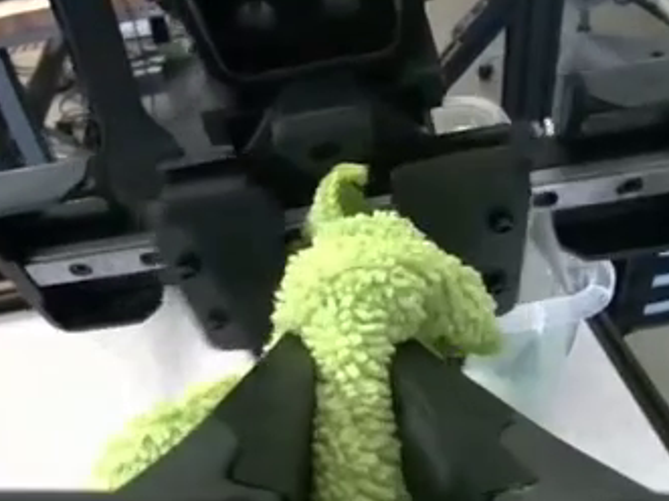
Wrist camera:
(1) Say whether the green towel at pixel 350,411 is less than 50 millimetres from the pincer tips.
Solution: yes
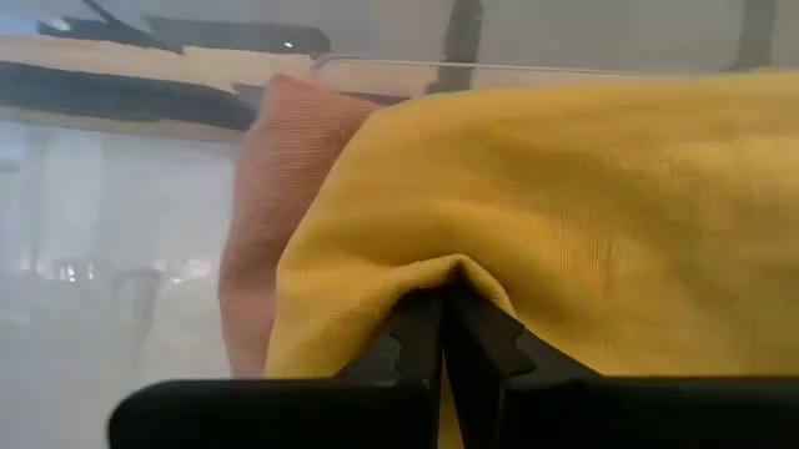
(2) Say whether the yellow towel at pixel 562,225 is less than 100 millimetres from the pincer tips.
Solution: yes
